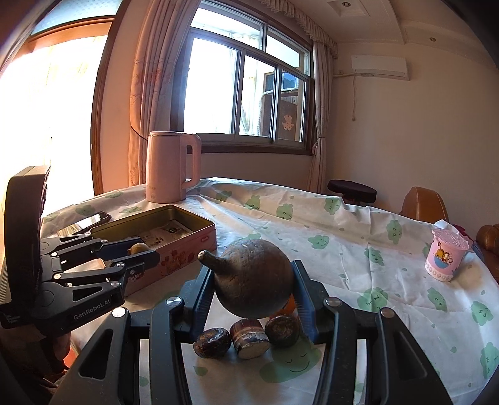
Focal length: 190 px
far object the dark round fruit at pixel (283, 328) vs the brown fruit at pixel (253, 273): dark round fruit
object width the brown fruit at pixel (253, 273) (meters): 0.042
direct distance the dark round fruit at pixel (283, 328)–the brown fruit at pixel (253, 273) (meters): 0.115
